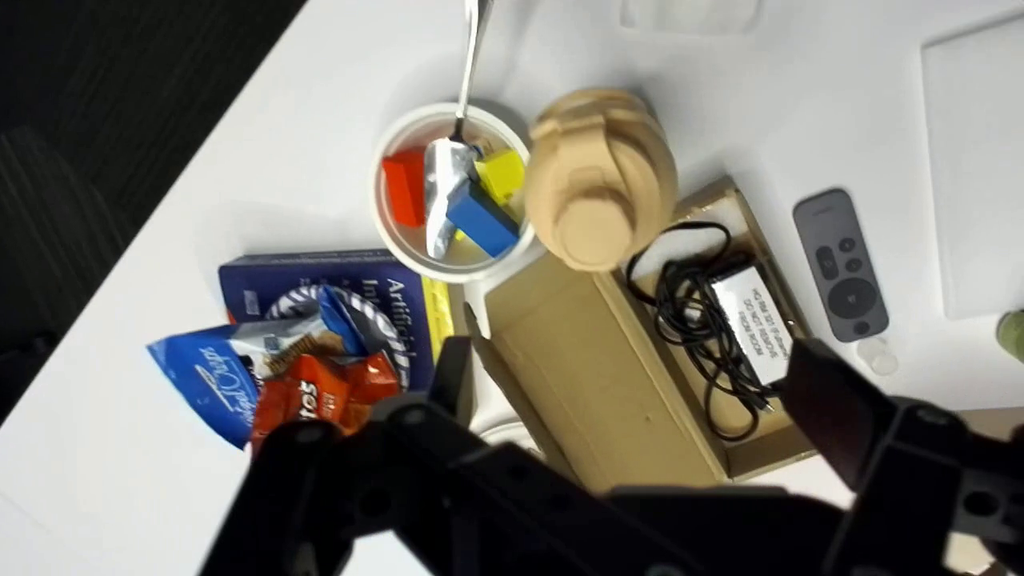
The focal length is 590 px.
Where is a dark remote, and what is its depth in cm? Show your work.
Position in the image: (822, 214)
Edges: (818, 194), (863, 338)
Apparent span = sqrt((863 - 818)^2 + (338 - 194)^2) = 151 px
Physical span ≈ 13.8 cm
Distance from the camera = focal length * physical span / apparent span = 590 * 13.8 / 151 = 53.9 cm
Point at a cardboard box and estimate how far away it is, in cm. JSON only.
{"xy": [598, 385], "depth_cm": 51.6}
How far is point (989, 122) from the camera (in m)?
0.455
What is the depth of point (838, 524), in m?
0.084
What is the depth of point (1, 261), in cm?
174.8
